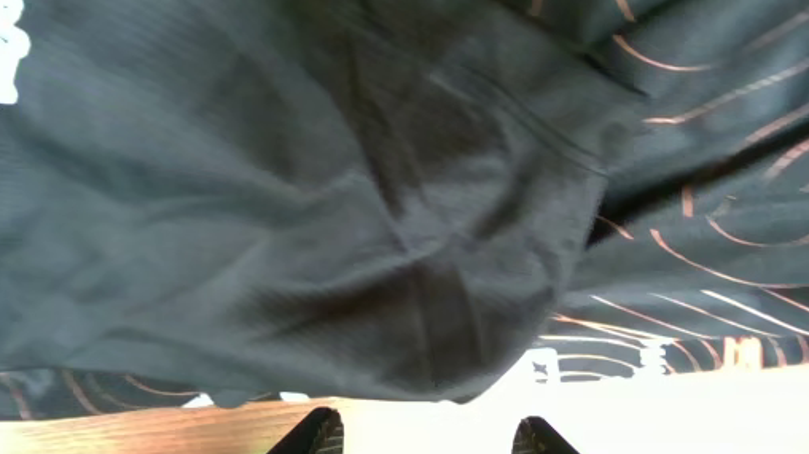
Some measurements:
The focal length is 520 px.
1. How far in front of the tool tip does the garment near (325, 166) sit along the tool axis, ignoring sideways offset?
6.8 centimetres.
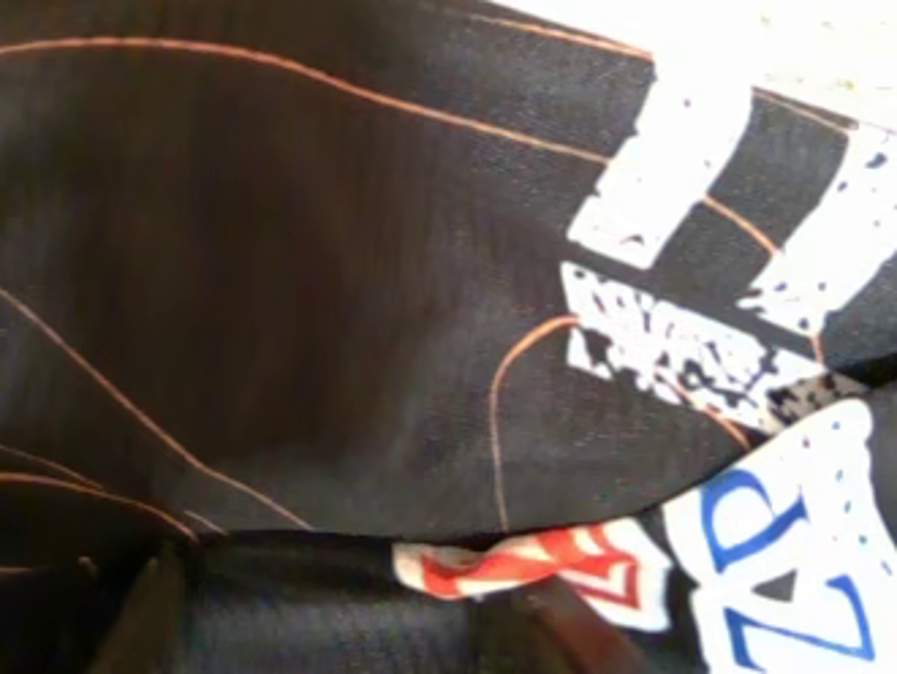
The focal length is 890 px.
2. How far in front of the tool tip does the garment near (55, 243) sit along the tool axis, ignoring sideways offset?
1.3 centimetres.
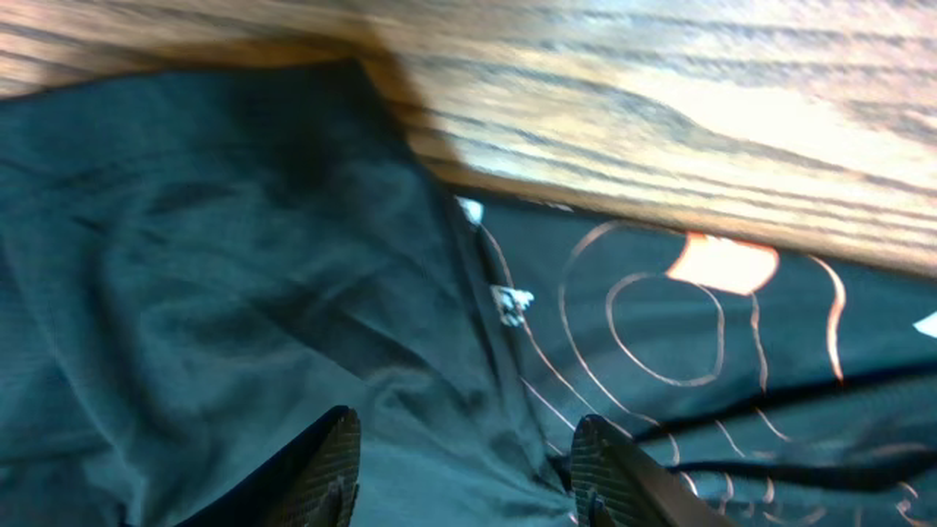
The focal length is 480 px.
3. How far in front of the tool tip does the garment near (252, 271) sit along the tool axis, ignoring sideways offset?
4.2 centimetres.
